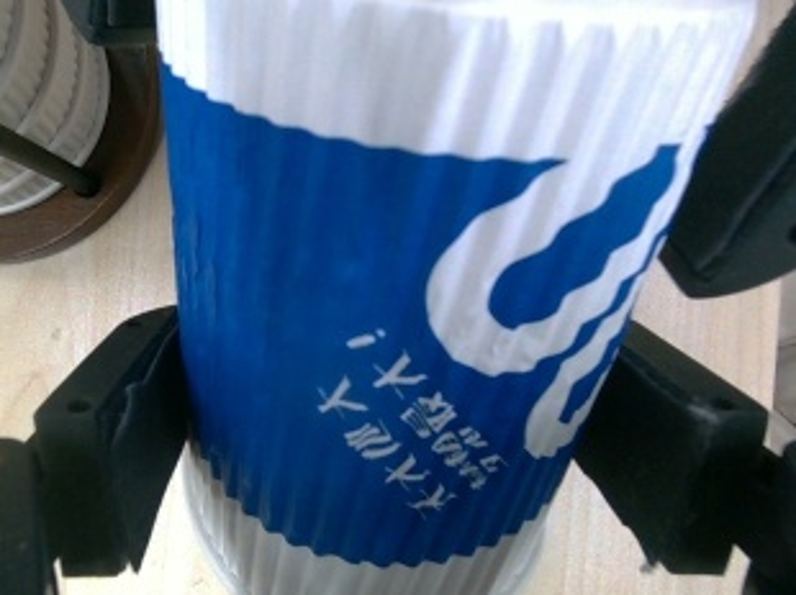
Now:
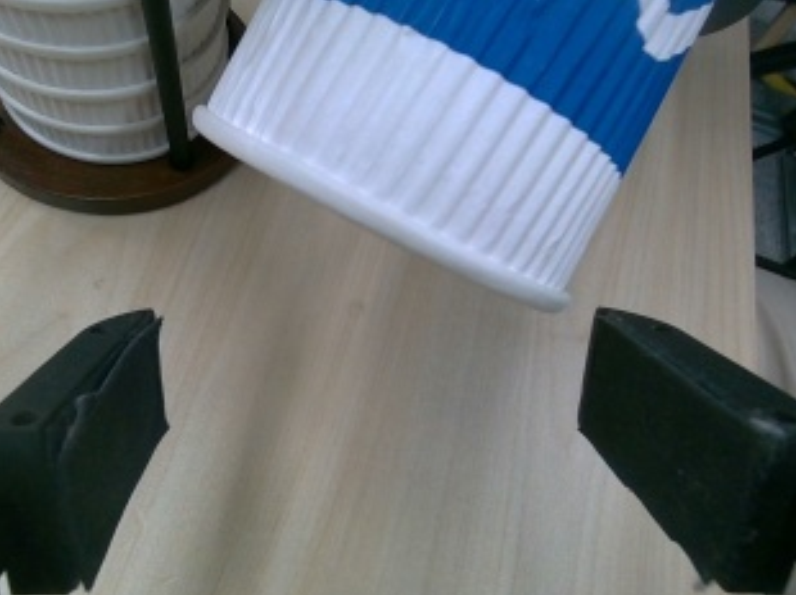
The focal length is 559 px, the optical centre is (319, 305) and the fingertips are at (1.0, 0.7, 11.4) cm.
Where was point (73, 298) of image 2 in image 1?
[38, 355]
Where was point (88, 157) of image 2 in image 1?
out of view
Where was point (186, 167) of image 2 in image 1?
[93, 192]
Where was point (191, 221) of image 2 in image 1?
[122, 240]
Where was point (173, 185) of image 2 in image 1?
[87, 215]
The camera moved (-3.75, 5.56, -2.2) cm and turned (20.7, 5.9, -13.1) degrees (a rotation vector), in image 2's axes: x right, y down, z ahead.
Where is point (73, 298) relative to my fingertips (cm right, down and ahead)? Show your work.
In image 1: (38, 355)
Lens distortion: small
Corrected for the turn = (38, 355) rotated by (-20.7, -5.9, 13.1) degrees = (-97, 497)
Disparity in y = 497 - 298 = 199 px
Pixels from centre = 497 - 305 = 192 px
Depth = (focal length * move down - pixels from centre * move ahead) / disparity = (559 * 5.56 - 192 * (-2.2)) / 199 = (3108.04 - (-422.4)) / 199 = 3530.44 / 199 = 17.7 cm
Right of the camera = (x - centre x) * depth / focal length = (73 - 319) * 17.7 / 559 = -7.8 cm
Down from the camera = (y - centre y) * depth / focal length = (298 - 305) * 17.7 / 559 = -0.2 cm
From the fingertips = (right, down, depth) - fingertips = (-7.8, -0.2, 17.7) - (1.0, 0.7, 11.4) = (-8.8, -0.9, 6.3) cm
Between the fingers? no
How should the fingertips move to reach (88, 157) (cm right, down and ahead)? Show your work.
In image 1: out of view, so can't triangulate
Depth by eye ≈ 18.0 cm
Right of the camera = (x - centre x) * depth / focal length = (88 - 319) * 18.0 / 559 = -7.4 cm
Down from the camera = (y - centre y) * depth / focal length = (157 - 305) * 18.0 / 559 = -4.8 cm
From the fingertips = (right, down, depth) - fingertips = (-7.4, -4.8, 18.0) - (1.0, 0.7, 11.4) = (-8.4, -5.5, 6.6) cm
Between the fingers? no
